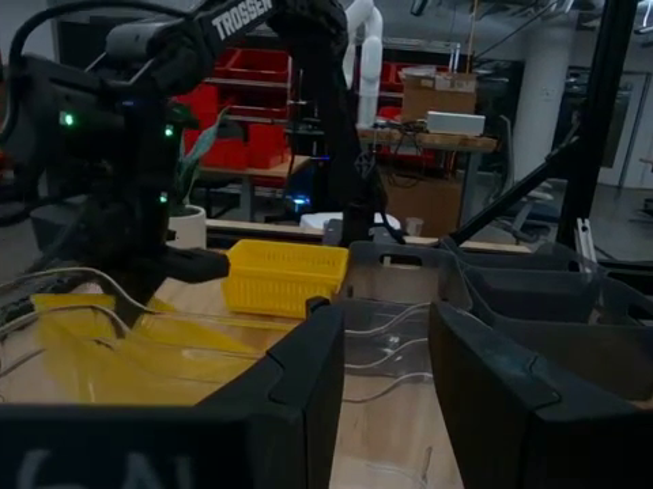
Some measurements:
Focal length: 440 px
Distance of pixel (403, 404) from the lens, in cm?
41.6 centimeters
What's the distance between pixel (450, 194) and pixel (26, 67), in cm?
251.2 centimeters
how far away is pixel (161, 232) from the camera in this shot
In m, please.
0.391 meters
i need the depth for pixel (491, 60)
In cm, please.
424.6 centimeters
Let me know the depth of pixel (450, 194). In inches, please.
103.4 inches
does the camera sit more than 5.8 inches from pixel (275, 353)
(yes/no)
no
